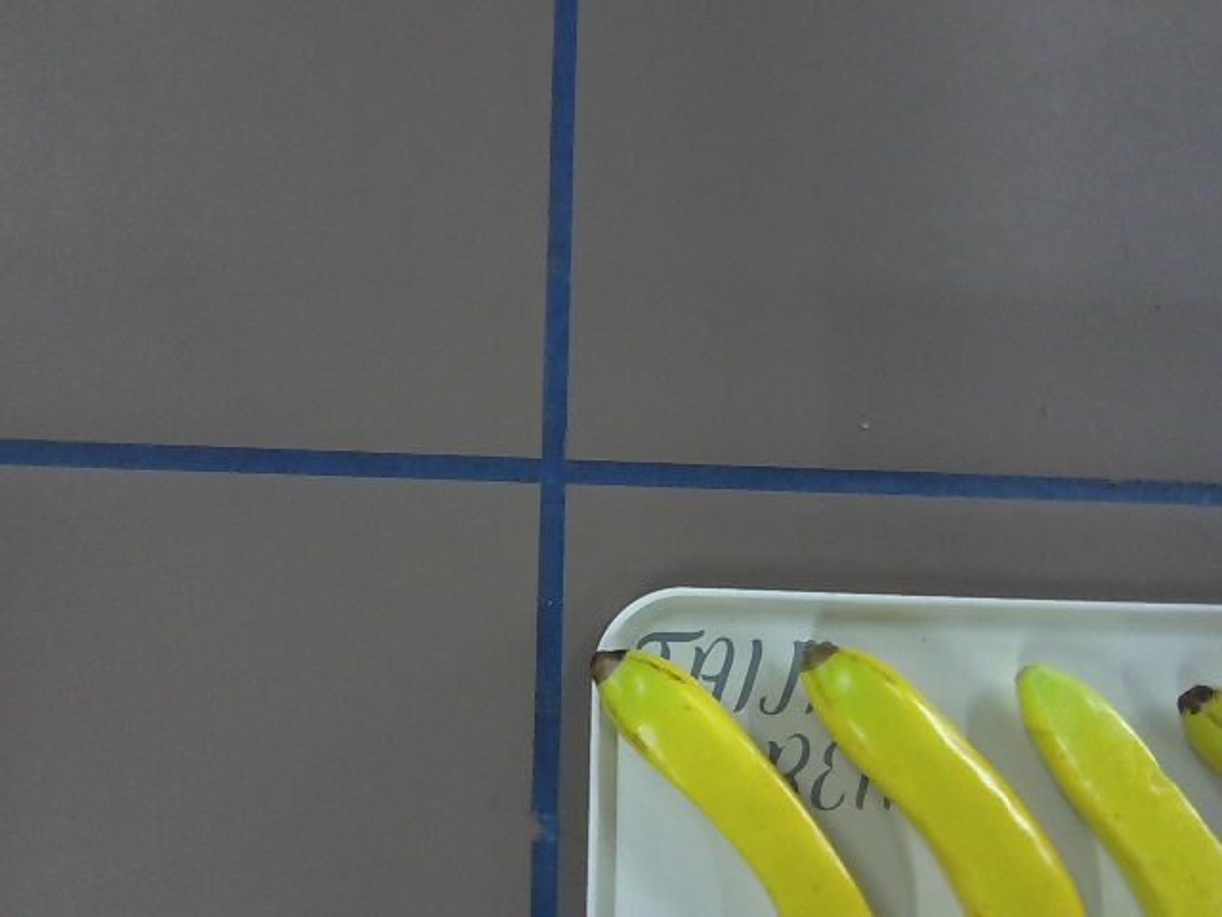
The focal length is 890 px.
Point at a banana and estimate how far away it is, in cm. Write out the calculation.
Position in the image: (659, 707)
Endpoints: (703, 810), (765, 756)
Apparent size = √((765 − 703)² + (810 − 756)²) = 82 px
True size ≈ 2.8 cm
Depth = focal length × true size / apparent size = 890 × 2.8 / 82 = 30.4 cm
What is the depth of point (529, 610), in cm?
34.9
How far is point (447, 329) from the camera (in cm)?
35.9
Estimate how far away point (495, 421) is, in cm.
35.6
